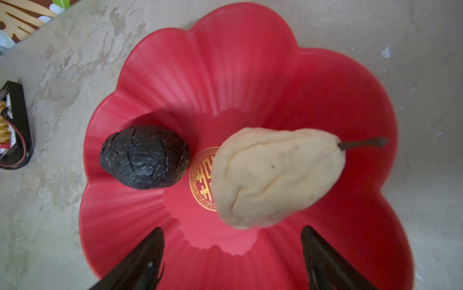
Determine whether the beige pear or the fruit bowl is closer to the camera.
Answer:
The beige pear sits closer.
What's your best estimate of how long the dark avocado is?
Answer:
Estimated 0.078 m.
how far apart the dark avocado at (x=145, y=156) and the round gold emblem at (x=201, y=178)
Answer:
Estimated: 0.059 m.
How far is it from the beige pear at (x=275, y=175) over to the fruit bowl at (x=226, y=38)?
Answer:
It's about 0.109 m.
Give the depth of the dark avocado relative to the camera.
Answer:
The camera is 0.137 m from the dark avocado.
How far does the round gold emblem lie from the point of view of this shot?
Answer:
I'd say 0.171 m.
